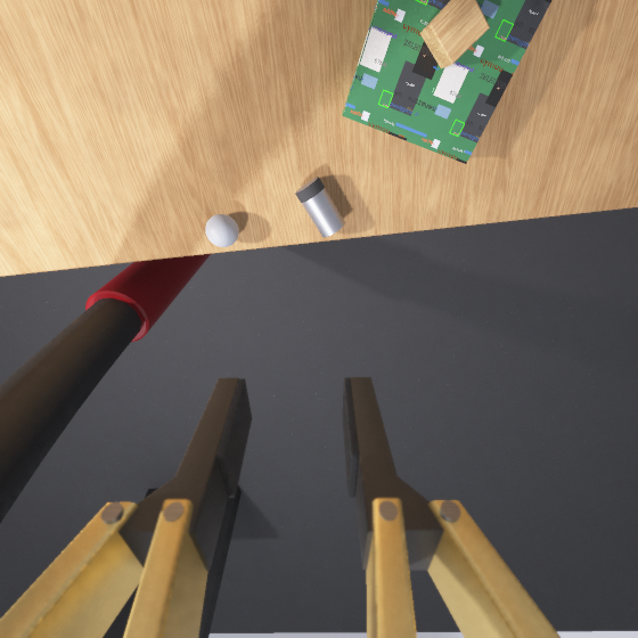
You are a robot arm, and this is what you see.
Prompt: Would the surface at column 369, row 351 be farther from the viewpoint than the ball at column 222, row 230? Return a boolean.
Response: True

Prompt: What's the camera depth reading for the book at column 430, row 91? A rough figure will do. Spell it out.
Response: Three hundred thirteen millimetres.

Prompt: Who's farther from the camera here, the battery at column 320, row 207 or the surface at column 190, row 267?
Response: The surface at column 190, row 267.

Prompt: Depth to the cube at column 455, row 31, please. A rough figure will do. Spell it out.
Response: Two hundred sixty-three millimetres.

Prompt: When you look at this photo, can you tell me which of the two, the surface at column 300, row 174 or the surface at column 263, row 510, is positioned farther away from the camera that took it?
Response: The surface at column 263, row 510.

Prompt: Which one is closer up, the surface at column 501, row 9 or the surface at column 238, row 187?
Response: The surface at column 501, row 9.

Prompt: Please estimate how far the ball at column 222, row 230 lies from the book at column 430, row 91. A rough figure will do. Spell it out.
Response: Two hundred fifty-nine millimetres.

